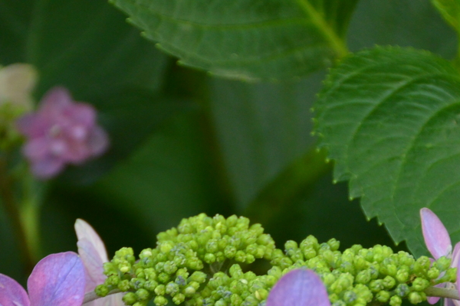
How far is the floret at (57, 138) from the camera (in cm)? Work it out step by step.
Edges: (23, 147), (96, 114)
True size: about 2.7 cm
Size in pixels = sqrt((96 - 23)^2 + (147 - 114)^2) = 80 px
Focal length: about 4540 px
Depth = focal length * true size / size in pixels = 4540 * 2.7 / 80 = 153.2 cm
